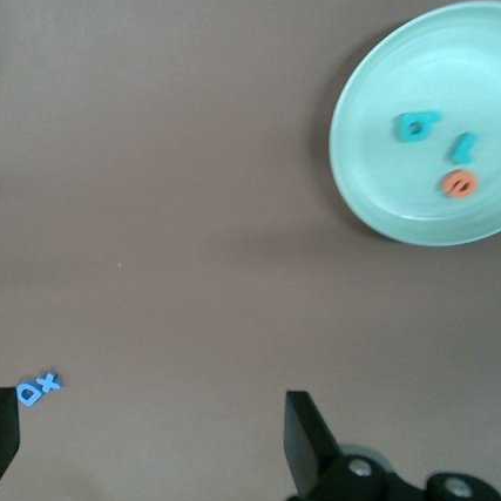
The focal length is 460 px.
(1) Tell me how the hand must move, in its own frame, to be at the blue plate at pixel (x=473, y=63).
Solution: right 9.8 in; up 6.9 in; forward 8.9 in
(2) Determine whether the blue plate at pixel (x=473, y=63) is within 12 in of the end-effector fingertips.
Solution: no
